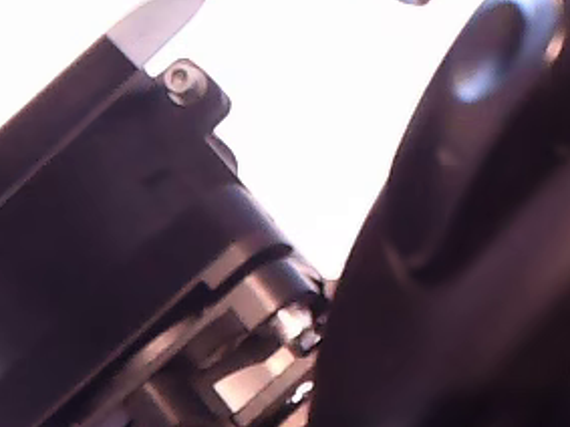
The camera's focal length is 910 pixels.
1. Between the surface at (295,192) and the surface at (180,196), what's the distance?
33.8 cm
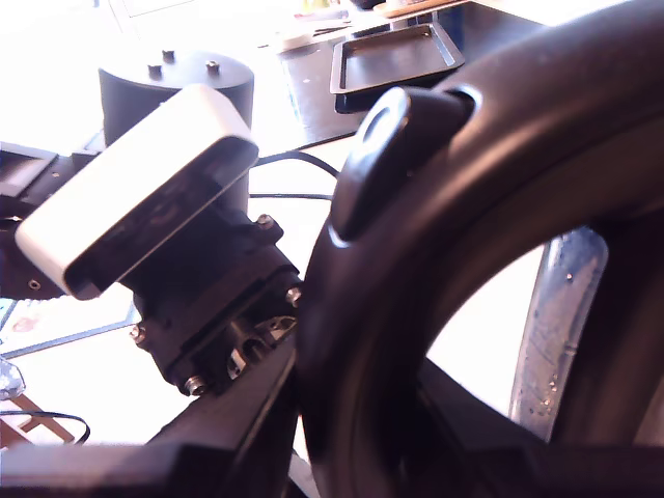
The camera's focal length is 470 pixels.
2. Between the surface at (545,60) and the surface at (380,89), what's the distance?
80.1 cm
